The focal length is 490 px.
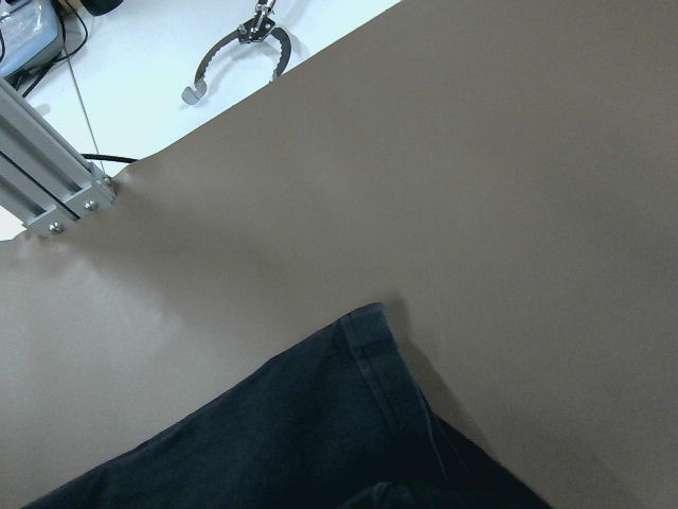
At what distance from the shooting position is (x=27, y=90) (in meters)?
0.726

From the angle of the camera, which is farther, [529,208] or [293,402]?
[529,208]

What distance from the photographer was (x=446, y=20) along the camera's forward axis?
41.0cm

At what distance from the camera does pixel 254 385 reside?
27.3 centimetres

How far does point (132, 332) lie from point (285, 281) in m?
0.114

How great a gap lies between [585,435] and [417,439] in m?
0.076

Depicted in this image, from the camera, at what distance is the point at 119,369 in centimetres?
32.5

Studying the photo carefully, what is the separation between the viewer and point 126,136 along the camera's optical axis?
23.25 inches

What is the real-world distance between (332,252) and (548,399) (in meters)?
0.153

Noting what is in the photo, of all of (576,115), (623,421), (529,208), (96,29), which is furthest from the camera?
(96,29)

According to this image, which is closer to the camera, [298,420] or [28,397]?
[298,420]

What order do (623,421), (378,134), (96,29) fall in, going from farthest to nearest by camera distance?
(96,29) → (378,134) → (623,421)

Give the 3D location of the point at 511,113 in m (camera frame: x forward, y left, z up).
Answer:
(0.335, -0.117, 0.095)

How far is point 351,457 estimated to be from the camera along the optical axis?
24.3 cm

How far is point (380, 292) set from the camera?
29.5 centimetres

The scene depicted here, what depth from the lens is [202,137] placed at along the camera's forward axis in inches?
16.68

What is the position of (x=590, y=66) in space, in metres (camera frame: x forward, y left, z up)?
(0.335, -0.172, 0.128)

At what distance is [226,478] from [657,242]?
25.5 cm

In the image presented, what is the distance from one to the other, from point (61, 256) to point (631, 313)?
15.62 inches

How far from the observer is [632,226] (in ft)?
0.873

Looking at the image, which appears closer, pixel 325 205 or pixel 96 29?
pixel 325 205

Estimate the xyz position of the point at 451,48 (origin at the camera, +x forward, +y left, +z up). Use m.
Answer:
(0.391, -0.089, 0.163)

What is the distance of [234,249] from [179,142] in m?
0.139
